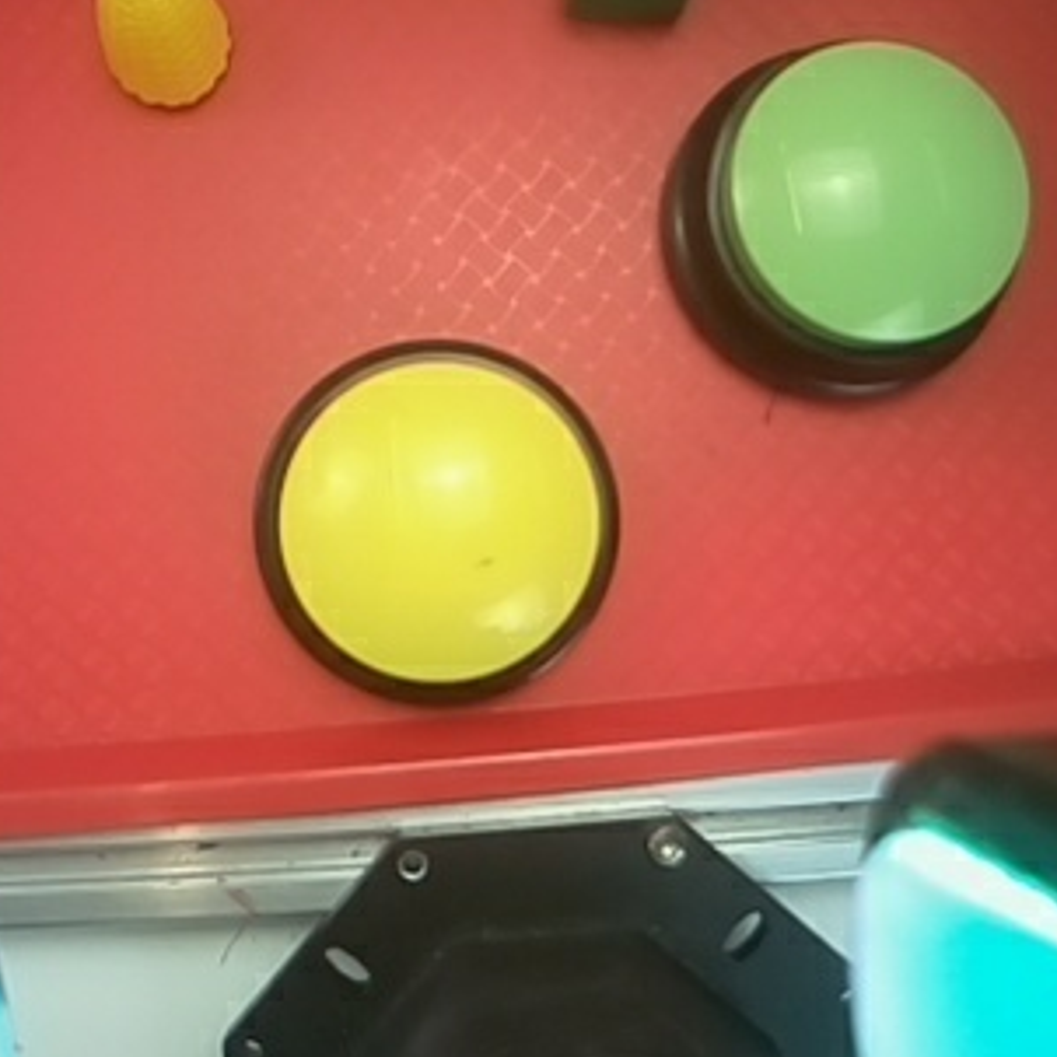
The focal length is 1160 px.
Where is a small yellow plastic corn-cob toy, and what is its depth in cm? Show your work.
Pixel: (162, 26)
Opposite edges: (98, 35), (222, 10)
Span in pixels = √((222 - 98)² + (35 - 10)²) = 126 px
True span ≈ 3.0 cm
Distance from the camera = focal length · true span / span in pixels = 1160 · 3.0 / 126 = 27.6 cm
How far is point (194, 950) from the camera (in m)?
0.284
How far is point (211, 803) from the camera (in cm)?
27.7
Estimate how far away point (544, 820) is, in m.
0.281
